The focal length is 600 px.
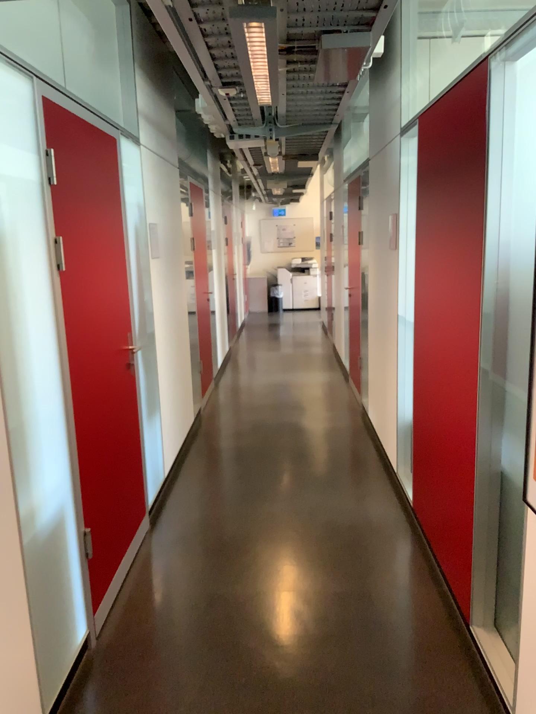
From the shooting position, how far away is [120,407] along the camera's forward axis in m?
2.91

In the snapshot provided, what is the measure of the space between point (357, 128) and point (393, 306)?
77.0 inches

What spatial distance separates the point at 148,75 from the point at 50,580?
285 centimetres

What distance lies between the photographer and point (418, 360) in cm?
289

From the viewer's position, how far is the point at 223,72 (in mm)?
2646

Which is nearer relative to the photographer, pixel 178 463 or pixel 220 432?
pixel 178 463

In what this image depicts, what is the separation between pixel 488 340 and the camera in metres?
2.14

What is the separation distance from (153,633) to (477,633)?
1279 mm

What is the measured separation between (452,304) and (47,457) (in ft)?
5.48

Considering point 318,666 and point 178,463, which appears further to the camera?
point 178,463

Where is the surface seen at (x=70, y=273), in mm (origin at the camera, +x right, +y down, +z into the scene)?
(-748, -288, 2262)

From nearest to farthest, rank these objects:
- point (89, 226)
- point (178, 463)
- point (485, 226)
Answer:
point (485, 226)
point (89, 226)
point (178, 463)

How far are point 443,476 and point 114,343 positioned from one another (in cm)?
164

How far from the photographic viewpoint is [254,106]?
3252mm

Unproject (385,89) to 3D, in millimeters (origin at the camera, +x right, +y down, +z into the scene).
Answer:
(773, -1698, 3889)

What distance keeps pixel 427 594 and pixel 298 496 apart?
1179 millimetres

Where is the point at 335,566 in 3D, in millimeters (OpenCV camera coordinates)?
(332, 1059, 2904)

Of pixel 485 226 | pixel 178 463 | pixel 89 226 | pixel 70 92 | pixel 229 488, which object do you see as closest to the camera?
pixel 485 226

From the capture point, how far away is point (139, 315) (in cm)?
346

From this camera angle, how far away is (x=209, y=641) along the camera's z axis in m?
2.39

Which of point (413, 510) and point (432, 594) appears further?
point (413, 510)

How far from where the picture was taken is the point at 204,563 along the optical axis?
2969 millimetres

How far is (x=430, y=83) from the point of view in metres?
3.31
